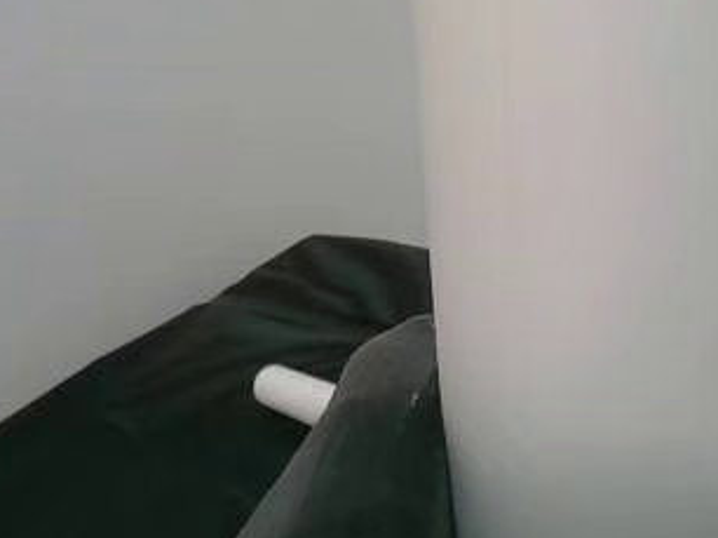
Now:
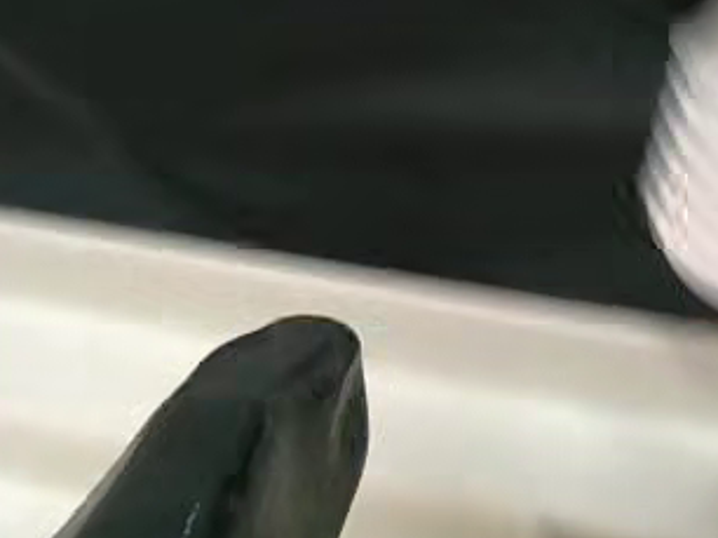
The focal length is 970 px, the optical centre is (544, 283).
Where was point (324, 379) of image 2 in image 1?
on the gripper
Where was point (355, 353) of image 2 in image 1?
out of view
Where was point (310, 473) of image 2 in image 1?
on the gripper
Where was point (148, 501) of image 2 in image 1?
on the gripper
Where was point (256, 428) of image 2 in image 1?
on the gripper
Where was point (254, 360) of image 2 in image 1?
on the gripper
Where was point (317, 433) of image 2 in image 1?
on the gripper
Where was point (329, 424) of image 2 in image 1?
on the gripper
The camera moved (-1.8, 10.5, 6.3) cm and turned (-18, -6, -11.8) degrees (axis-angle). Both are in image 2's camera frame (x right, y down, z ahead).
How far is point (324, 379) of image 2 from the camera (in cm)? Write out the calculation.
Same point in image 1: it moves with the camera, so can't triangulate
Depth: about 8.7 cm
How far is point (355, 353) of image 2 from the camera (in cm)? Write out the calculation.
Same point in image 1: out of view, so can't triangulate
Depth: about 9.9 cm
